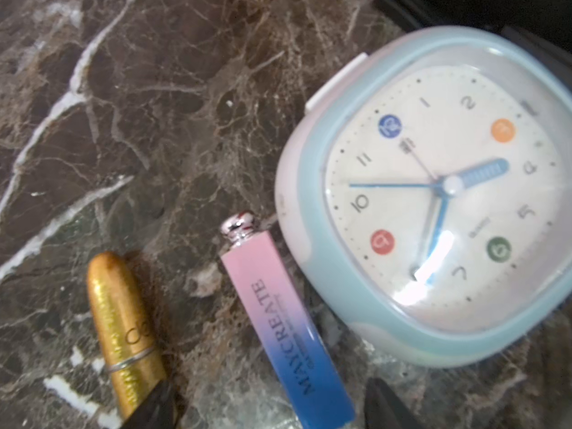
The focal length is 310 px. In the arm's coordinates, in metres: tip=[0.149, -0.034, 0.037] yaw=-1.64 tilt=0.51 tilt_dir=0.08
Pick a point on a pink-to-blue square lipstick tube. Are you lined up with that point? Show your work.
Pink-to-blue square lipstick tube: at (281, 321)
Spot straight below the gripper: (273, 352)
Error right in the picture ≈ 0.002 m
Error up in the picture ≈ 0.010 m
Picture right, in the arm's axes = (cos(yaw), sin(yaw)) = (cos(-1.64), sin(-1.64)) = (-0.069, -0.998)
Picture up, in the arm's axes = (-sin(yaw), cos(yaw)) = (0.998, -0.069)
Move = error right × picture right + error up × picture up = 0.002 × (-0.069, -0.998) + 0.010 × (0.998, -0.069) = (0.010, -0.003) m
New position = tip + move = (0.149, -0.034) + (0.010, -0.003) = (0.159, -0.037) m
Distance to move = √(0.010² + (-0.003)²) = 0.010 m
Lined up (within 0.02 m)? 0.010 < 0.02, so yes
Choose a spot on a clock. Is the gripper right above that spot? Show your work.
Clock: at (448, 187)
Spot straight below the gripper: (273, 352)
Error right in the picture ≈ 0.055 m
Error up in the picture ≈ 0.054 m
Picture right, in the arm's axes = (cos(yaw), sin(yaw)) = (cos(-1.64), sin(-1.64)) = (-0.069, -0.998)
Picture up, in the arm's axes = (-sin(yaw), cos(yaw)) = (0.998, -0.069)
Move = error right × picture right + error up × picture up = 0.055 × (-0.069, -0.998) + 0.054 × (0.998, -0.069) = (0.050, -0.059) m
New position = tip + move = (0.149, -0.034) + (0.050, -0.059) = (0.199, -0.093) m
Distance to move = √(0.050² + (-0.059)²) = 0.077 m
Lined up (within 0.02 m)? 0.077 ≥ 0.02, so no
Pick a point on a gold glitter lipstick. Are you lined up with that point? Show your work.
Gold glitter lipstick: at (127, 339)
Spot straight below the gripper: (273, 352)
Error right in the picture ≈ -0.057 m
Error up in the picture ≈ 0.001 m
Picture right, in the arm's axes = (cos(yaw), sin(yaw)) = (cos(-1.64), sin(-1.64)) = (-0.069, -0.998)
Picture up, in the arm's axes = (-sin(yaw), cos(yaw)) = (0.998, -0.069)
Move = error right × picture right + error up × picture up = -0.057 × (-0.069, -0.998) + 0.001 × (0.998, -0.069) = (0.005, 0.057) m
New position = tip + move = (0.149, -0.034) + (0.005, 0.057) = (0.154, 0.023) m
Distance to move = √(0.005² + 0.057²) = 0.057 m
Lined up (within 0.02 m)? 0.057 ≥ 0.02, so no
